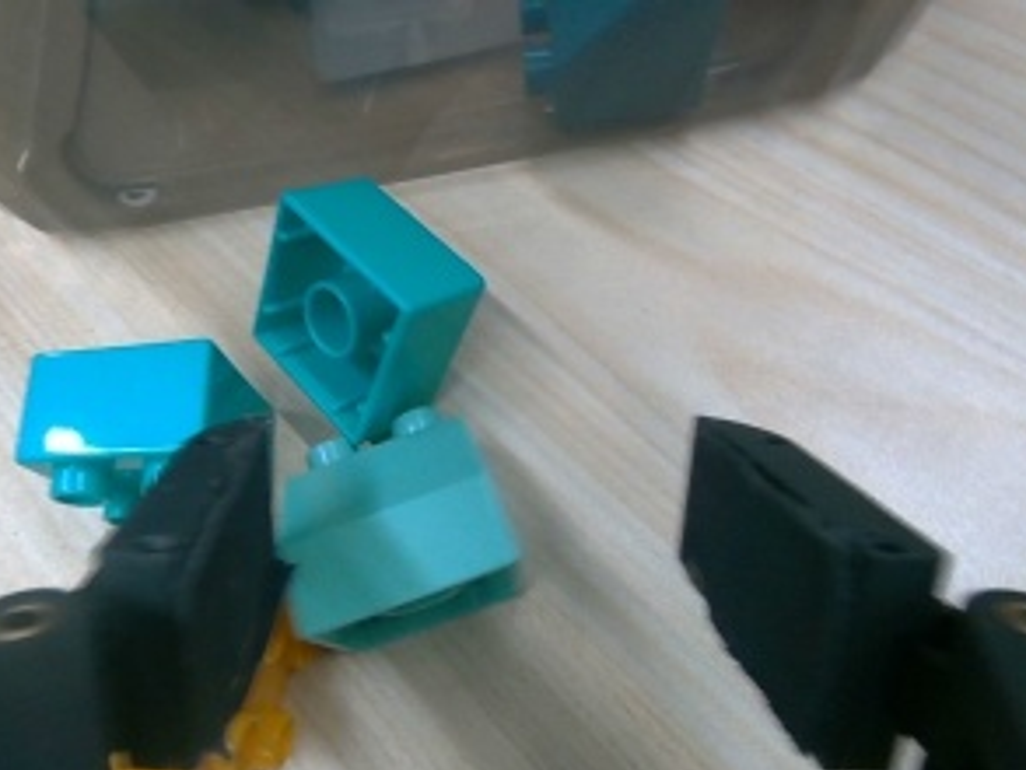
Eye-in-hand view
### Does the darker teal brick at pixel <365, 306> stretch wider than 90 mm? Reply YES or NO.
NO.

### If you measured from the camera, would the tabletop at pixel <901, 264> or the pale teal brick at pixel <404, 533> be closer?
The pale teal brick.

### Straight-line distance, the darker teal brick at pixel <365, 306> to the pale teal brick at pixel <404, 533> (mm)? A rough figure will do.
40 mm.

